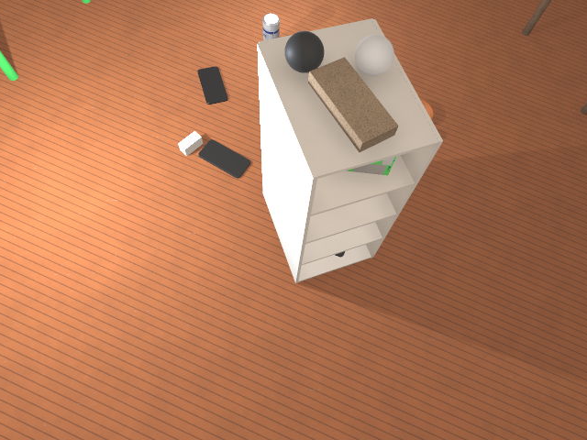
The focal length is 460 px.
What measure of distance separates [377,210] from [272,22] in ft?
2.556

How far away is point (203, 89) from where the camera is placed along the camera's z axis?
58.18 inches

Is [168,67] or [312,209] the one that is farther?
[168,67]

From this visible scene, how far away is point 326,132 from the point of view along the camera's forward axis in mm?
747

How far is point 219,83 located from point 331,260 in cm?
68.9

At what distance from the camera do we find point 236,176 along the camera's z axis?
53.28 inches

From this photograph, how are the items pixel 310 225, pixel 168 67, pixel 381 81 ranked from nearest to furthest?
pixel 381 81 → pixel 310 225 → pixel 168 67

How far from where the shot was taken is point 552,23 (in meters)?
1.698

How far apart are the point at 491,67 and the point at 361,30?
3.154 feet

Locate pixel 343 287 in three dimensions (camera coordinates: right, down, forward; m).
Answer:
(0.136, 0.183, 1.236)

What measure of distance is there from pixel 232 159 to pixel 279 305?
46.4 centimetres

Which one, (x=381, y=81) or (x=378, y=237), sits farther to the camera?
(x=378, y=237)

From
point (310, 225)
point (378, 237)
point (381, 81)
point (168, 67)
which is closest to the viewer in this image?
point (381, 81)

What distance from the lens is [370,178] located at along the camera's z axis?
879 millimetres

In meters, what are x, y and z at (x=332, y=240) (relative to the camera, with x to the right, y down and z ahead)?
(0.097, 0.052, 1.129)

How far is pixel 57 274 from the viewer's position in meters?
1.220

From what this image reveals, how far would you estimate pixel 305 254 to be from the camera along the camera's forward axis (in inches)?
43.77

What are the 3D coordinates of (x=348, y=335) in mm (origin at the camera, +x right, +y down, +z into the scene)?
(145, 302, 1183)

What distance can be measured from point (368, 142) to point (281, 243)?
2.005 ft

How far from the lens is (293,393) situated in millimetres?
1121

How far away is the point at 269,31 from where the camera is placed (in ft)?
4.798

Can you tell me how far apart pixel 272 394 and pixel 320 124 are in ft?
2.280
